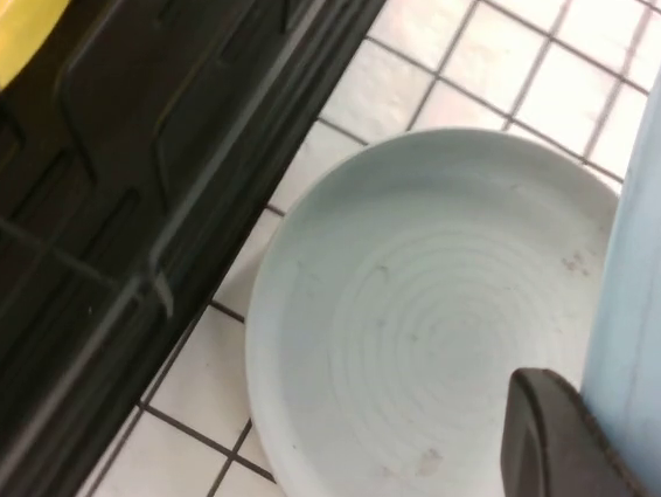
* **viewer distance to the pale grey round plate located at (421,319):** 304 mm
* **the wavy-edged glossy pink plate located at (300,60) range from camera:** not in frame
